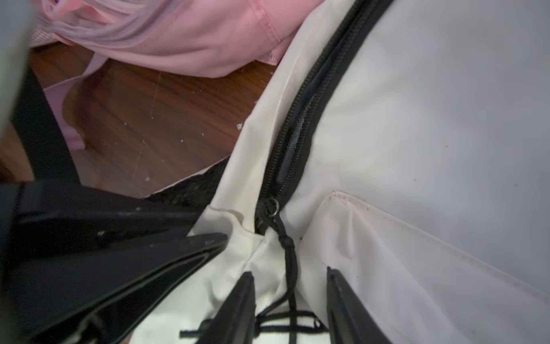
<question>What translation of the gripper, in its own frame, lands the fingertips on the zipper at [289, 155]?
[A] 1 cm right; 4 cm up; 6 cm forward
[B] 1 cm right; 4 cm down; 6 cm forward</question>
<answer>[A]</answer>
